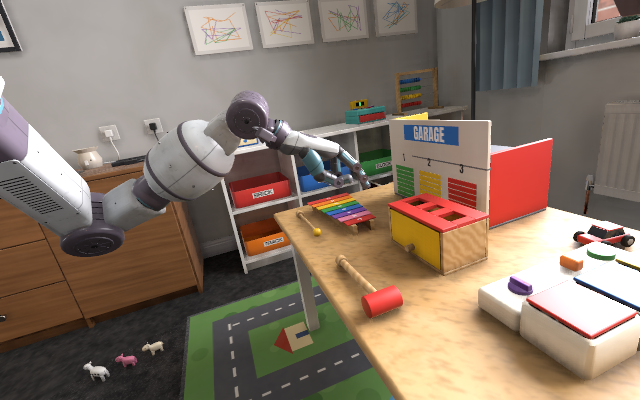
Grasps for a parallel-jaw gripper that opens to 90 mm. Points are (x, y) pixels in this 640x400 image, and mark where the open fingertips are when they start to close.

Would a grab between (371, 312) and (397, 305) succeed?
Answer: No

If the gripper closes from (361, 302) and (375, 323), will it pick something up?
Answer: Yes

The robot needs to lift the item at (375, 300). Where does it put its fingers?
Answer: [[360, 312], [404, 302]]

